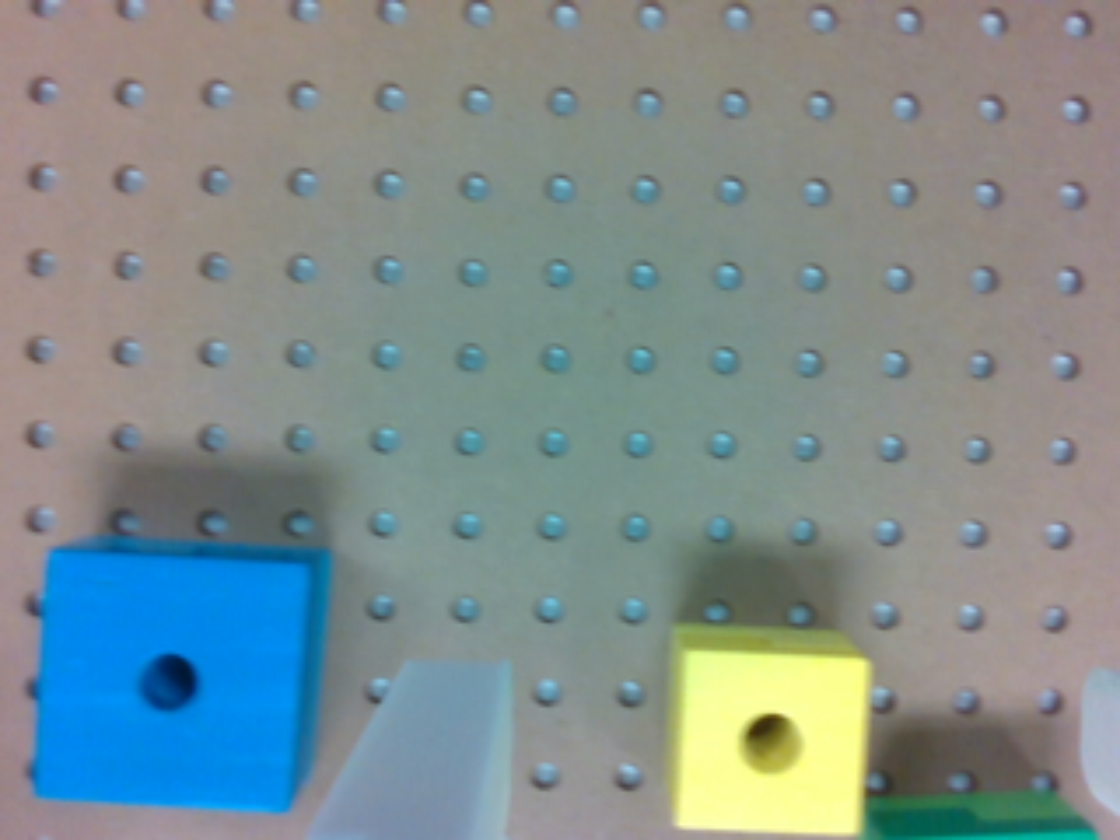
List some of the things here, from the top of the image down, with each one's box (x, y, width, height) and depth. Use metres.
1. blue block: [35, 539, 294, 273], 0.300 m
2. yellow block: [668, 623, 204, 210], 0.310 m

